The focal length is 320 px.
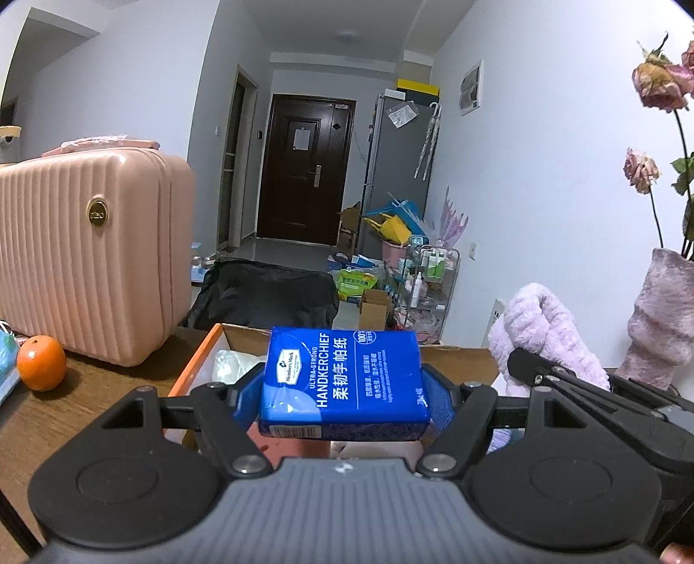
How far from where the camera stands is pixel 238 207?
144.78 inches

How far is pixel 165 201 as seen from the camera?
286mm

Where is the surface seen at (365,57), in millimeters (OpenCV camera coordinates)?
(265, -3041, 3454)

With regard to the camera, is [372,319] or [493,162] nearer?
[493,162]

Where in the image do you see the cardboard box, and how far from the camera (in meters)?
(456,358), 0.330 meters

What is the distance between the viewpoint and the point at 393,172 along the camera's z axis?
8.730 ft

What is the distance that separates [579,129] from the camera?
0.766 metres

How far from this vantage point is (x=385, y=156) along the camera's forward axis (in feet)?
8.579

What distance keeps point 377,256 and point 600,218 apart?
7.252ft

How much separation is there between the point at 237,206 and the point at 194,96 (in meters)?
1.760

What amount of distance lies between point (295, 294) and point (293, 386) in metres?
0.972

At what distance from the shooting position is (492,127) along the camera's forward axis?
144.6 cm

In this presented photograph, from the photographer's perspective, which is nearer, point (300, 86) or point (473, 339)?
point (473, 339)

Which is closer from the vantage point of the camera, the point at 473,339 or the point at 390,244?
the point at 473,339

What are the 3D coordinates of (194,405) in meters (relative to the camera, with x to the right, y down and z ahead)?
(-0.047, 0.035, 0.088)

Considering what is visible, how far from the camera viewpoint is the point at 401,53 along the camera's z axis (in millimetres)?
2980

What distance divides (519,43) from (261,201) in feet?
12.996

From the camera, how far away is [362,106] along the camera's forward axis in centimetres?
396.9
